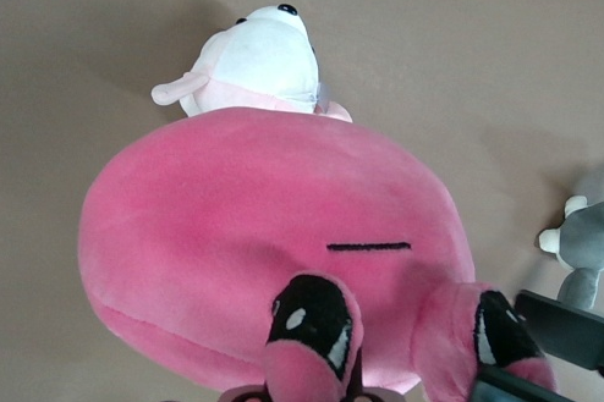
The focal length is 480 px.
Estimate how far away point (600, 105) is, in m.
0.739
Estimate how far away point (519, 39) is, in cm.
63.3
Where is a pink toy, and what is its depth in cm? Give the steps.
Pixel: (245, 226)
Edges: (168, 367), (452, 201)
Apparent size = sqrt((452 - 168)^2 + (367 - 201)^2) = 329 px
Real size: about 13.4 cm
Distance = focal length * real size / apparent size = 480 * 13.4 / 329 = 19.6 cm
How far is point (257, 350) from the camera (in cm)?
17.3
